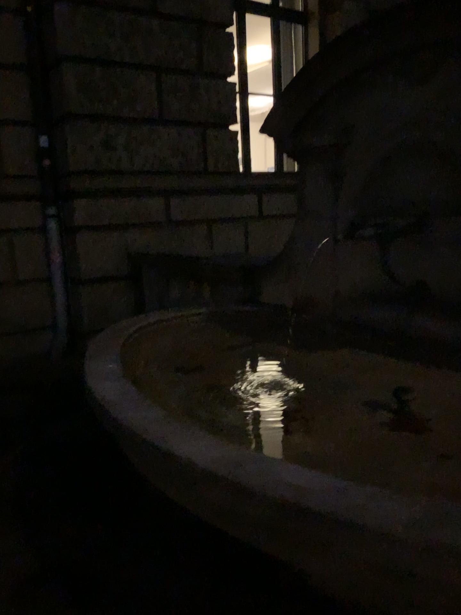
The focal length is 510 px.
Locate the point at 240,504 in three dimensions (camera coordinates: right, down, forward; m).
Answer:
(0.03, 0.52, 1.31)

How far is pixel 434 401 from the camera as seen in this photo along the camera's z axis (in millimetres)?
2541

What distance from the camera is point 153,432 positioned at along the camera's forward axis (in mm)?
1527

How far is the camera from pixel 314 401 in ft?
10.0

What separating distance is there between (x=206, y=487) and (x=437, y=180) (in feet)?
5.75

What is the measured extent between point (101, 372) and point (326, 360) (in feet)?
4.59

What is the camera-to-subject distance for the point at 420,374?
2.55m

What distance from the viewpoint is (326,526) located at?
1.16 m

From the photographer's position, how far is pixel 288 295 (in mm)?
3162

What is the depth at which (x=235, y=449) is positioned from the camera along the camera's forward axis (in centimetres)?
140

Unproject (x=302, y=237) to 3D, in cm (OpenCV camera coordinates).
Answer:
(43, -37, 299)

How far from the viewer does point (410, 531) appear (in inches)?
41.1

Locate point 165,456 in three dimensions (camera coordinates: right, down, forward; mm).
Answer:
(-190, 464, 1531)

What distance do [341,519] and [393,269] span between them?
67.7 inches

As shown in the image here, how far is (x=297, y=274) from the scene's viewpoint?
3.08 meters

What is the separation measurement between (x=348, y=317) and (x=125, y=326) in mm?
1248

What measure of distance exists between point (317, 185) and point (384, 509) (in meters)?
2.04
